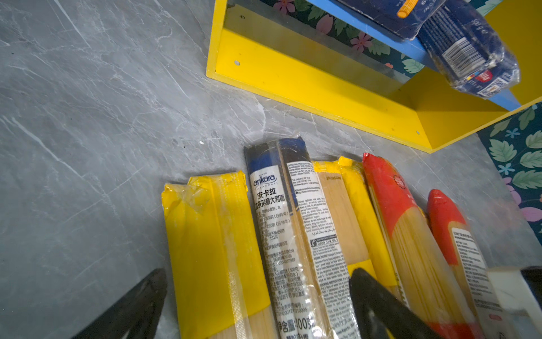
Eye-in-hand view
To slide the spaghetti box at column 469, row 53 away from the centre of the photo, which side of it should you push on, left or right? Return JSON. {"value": "left"}
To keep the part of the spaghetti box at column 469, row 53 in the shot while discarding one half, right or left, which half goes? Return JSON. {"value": "left"}
